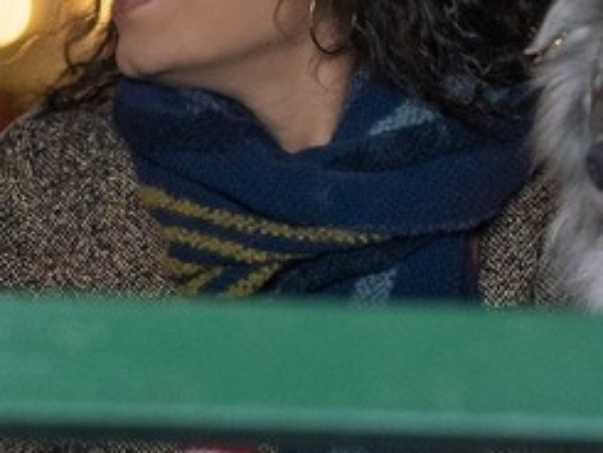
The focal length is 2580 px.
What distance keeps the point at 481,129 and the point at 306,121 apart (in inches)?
7.9

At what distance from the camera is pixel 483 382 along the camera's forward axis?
1255 mm

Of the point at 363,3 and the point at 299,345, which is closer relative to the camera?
the point at 299,345

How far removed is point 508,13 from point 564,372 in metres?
1.83

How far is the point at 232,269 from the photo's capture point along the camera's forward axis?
110 inches

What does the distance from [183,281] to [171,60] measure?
244 millimetres

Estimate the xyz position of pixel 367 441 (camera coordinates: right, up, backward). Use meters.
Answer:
(0.03, -0.10, -1.26)

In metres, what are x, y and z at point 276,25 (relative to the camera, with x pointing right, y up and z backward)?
(-0.03, 0.22, -2.88)

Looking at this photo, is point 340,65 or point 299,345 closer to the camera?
point 299,345

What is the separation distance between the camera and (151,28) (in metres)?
2.80

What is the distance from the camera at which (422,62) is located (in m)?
2.92

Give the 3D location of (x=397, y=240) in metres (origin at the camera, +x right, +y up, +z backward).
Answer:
(0.10, -0.01, -2.79)

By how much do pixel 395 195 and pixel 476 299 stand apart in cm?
16

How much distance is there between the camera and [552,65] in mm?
2840

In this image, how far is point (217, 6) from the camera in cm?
283

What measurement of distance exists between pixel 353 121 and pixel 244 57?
0.14m

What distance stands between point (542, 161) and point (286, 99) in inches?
12.0

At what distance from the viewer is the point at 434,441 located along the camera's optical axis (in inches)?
49.9

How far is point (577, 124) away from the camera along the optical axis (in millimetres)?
2773

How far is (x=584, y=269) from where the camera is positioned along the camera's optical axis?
105 inches
